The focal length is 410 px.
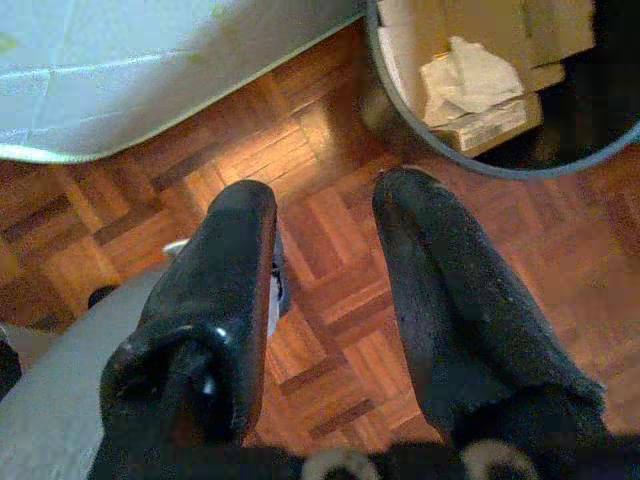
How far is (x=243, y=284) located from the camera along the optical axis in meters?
0.062

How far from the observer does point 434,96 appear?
0.435 metres

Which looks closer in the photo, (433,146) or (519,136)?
(433,146)

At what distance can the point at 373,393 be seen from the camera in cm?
65.2

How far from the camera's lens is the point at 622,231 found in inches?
25.48

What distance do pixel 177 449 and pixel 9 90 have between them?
0.369m

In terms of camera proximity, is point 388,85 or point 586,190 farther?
point 586,190

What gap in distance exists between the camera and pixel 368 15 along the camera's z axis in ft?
1.054

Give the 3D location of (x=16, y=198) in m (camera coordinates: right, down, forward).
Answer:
(-0.444, -0.063, 0.585)

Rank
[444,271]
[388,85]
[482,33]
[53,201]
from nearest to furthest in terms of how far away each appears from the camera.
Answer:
[444,271]
[388,85]
[482,33]
[53,201]

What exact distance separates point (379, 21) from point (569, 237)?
0.493 metres

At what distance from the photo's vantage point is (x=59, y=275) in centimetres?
60.8

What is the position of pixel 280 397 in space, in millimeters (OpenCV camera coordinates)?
(-61, 251, 642)

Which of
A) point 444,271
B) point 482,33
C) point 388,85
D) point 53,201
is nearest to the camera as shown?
point 444,271

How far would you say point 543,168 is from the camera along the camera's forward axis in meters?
0.360

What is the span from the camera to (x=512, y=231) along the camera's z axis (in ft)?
2.108

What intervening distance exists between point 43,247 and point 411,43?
58.8cm

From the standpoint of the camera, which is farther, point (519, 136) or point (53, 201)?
point (53, 201)

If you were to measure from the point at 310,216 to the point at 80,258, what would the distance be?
1.146 feet

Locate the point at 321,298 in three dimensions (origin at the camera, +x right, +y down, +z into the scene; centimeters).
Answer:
(0.4, 9.1, 62.6)

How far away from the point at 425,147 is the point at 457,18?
154mm

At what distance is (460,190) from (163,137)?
0.453 m

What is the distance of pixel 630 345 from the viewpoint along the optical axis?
683 millimetres
